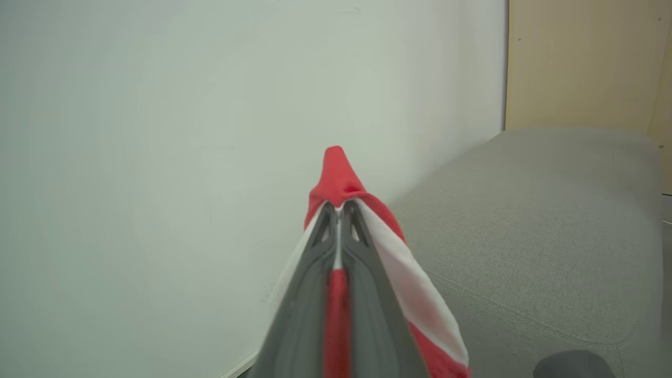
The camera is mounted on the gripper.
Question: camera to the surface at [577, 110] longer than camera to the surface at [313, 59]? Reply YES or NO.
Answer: YES

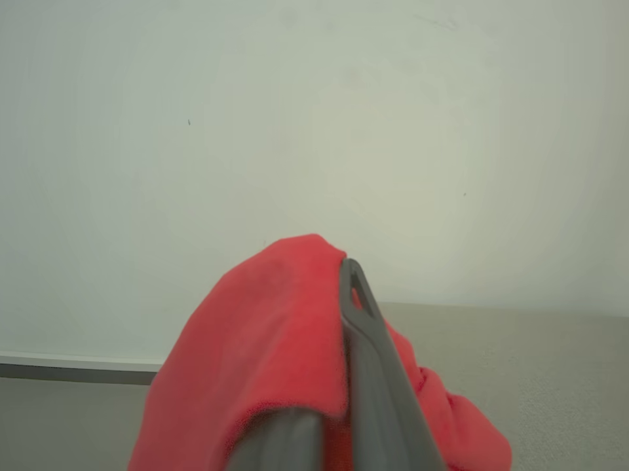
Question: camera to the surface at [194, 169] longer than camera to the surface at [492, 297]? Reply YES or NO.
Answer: NO

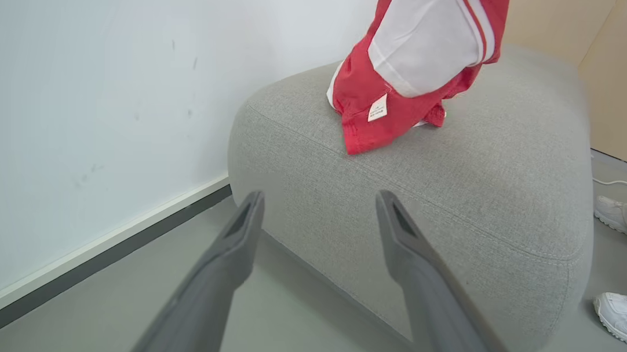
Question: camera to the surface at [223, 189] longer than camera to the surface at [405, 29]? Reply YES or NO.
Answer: YES

